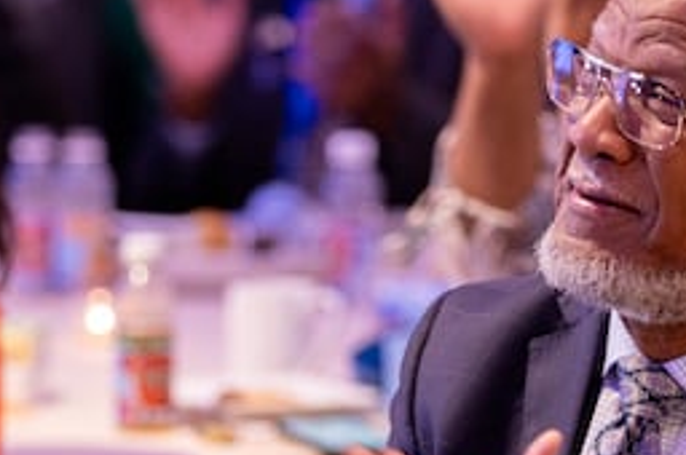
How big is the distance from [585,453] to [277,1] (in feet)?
22.8

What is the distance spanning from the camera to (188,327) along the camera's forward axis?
8.78 meters

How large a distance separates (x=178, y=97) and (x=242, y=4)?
24 centimetres

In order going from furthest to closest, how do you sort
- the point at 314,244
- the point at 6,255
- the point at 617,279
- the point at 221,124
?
the point at 221,124 > the point at 314,244 > the point at 6,255 > the point at 617,279

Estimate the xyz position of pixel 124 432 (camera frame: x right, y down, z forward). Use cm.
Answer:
(-31, 29, 745)

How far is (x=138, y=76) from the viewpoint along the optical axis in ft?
40.8

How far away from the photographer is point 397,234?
8.74 m

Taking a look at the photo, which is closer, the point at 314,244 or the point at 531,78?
the point at 531,78

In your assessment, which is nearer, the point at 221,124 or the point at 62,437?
the point at 62,437

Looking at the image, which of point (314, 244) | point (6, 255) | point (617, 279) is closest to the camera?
point (617, 279)

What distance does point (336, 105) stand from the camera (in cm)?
1032

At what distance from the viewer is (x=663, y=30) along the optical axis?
467 centimetres

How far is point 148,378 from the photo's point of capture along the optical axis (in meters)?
7.44

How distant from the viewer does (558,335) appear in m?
4.92

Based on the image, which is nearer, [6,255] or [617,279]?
[617,279]

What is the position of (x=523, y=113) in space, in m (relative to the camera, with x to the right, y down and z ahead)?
(0.25, -0.16, 7.43)

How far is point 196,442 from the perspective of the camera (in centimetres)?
733

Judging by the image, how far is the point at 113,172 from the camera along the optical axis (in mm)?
12298

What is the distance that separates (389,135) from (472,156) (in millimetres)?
2875

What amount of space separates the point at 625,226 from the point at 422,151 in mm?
5682

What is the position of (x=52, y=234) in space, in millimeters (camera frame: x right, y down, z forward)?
(-507, 12, 9251)

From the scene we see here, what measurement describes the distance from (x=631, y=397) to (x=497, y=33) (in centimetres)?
267

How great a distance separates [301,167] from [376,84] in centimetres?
28
